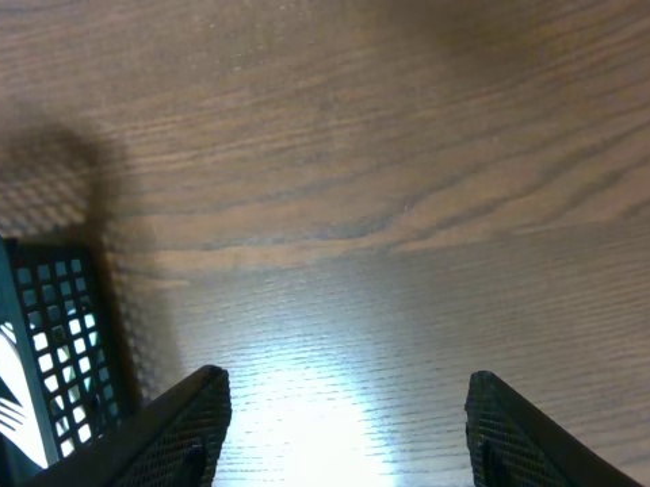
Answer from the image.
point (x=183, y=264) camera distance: 30.5 cm
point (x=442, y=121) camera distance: 27.0 cm
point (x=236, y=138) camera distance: 29.2 cm
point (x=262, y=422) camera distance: 30.6 cm
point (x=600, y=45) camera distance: 25.2 cm
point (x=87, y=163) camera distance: 31.0 cm
